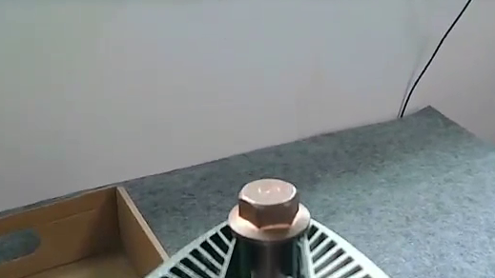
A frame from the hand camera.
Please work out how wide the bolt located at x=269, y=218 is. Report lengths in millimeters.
Roughly 16mm.
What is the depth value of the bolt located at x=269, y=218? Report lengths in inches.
The bolt located at x=269, y=218 sits about 4.4in away.
